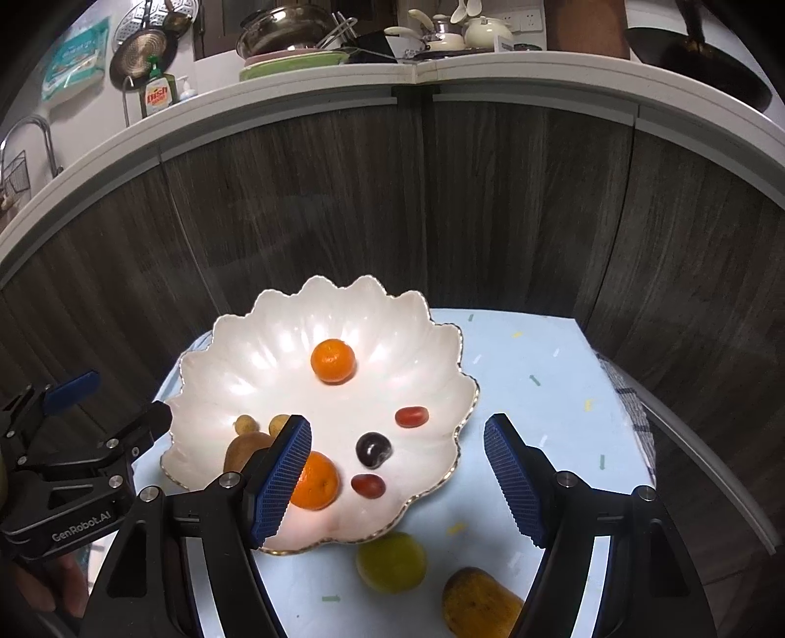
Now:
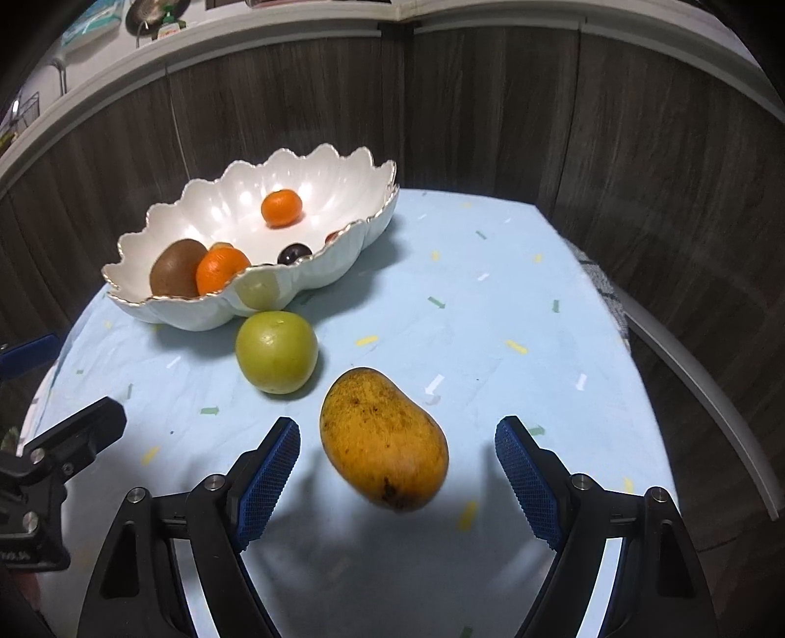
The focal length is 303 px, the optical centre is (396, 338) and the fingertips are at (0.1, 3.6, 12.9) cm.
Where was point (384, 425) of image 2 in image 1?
[497, 619]
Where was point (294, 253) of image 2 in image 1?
[374, 448]
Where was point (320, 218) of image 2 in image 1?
[374, 370]
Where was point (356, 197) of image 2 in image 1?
[413, 351]
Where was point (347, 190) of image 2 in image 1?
[400, 339]
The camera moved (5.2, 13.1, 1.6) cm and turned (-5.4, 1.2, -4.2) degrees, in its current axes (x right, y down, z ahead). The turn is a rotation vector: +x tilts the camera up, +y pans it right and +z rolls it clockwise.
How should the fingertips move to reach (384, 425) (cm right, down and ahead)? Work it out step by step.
Match in image 1: (497, 619)
Lens distortion: too large to triangulate
Depth by eye ≈ 12.0 cm
Right of the camera ≈ -0.5 cm
Down from the camera ≈ 3.6 cm
Offset = (right, down, depth) − fingertips = (-0.5, 3.6, 12.0) − (0.1, 3.6, 12.9) = (-0.6, 0.0, -0.9) cm
Would the fingertips close on that exact spot? yes
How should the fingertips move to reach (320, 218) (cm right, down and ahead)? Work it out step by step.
Match in image 1: (374, 370)
Lens distortion: too large to triangulate
Depth by eye ≈ 29.9 cm
Right of the camera ≈ -8.2 cm
Down from the camera ≈ -12.8 cm
Offset = (right, down, depth) − fingertips = (-8.2, -12.8, 29.9) − (0.1, 3.6, 12.9) = (-8.3, -16.4, 17.0) cm
Would the fingertips close on that exact spot? no
